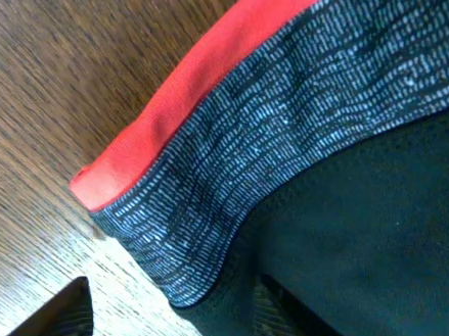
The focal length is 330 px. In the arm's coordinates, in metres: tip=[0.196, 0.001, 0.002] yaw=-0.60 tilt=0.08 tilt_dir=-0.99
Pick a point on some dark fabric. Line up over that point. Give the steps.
Dark fabric: pixel (385, 56)
Where the gripper would land: (172, 293)
Gap right in the image ≈ 0.042 m
Gap up in the image ≈ 0.064 m
Image right, in the arm's axes = (cos(yaw), sin(yaw)) = (cos(-0.60), sin(-0.60)) = (0.825, -0.565)
Image up, in the arm's axes = (-sin(yaw), cos(yaw)) = (0.565, 0.825)
Move = gap right × image right + gap up × image up = 0.042 × (0.825, -0.565) + 0.064 × (0.565, 0.825) = (0.071, 0.029) m
New position = tip + move = (0.196, 0.001) + (0.071, 0.029) = (0.267, 0.030) m
Distance to move = √(0.071² + 0.029²) = 0.077 m
Lined up before the move (within 0.02 m)? 0.077 ≥ 0.02, so no
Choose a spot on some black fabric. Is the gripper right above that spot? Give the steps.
Black fabric: pixel (373, 235)
Where the gripper would land: (172, 293)
Gap right in the image ≈ 0.063 m
Gap up in the image ≈ 0.010 m
Image right, in the arm's axes = (cos(yaw), sin(yaw)) = (cos(-0.60), sin(-0.60)) = (0.825, -0.565)
Image up, in the arm's axes = (-sin(yaw), cos(yaw)) = (0.565, 0.825)
Move = gap right × image right + gap up × image up = 0.063 × (0.825, -0.565) + 0.010 × (0.565, 0.825) = (0.058, -0.027) m
New position = tip + move = (0.196, 0.001) + (0.058, -0.027) = (0.254, -0.026) m
Distance to move = √(0.058² + (-0.027)²) = 0.064 m
Lined up (within 0.02 m)? 0.064 ≥ 0.02, so no
